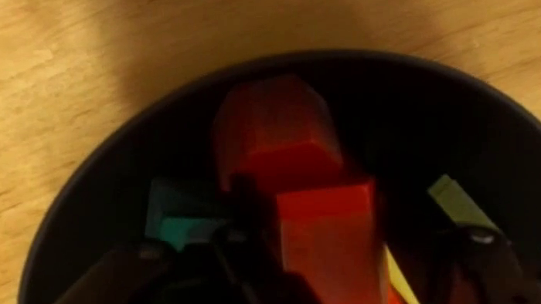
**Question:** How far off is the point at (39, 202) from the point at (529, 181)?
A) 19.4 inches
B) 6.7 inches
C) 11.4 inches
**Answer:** B) 6.7 inches

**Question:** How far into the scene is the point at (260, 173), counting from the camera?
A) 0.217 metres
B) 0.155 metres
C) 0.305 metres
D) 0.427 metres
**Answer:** B) 0.155 metres

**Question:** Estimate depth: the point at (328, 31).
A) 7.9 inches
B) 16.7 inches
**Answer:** A) 7.9 inches

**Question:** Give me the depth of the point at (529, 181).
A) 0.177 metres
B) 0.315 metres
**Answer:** A) 0.177 metres

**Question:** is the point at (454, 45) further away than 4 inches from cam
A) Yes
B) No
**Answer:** A) Yes

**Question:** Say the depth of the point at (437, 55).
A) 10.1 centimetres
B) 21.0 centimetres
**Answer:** B) 21.0 centimetres

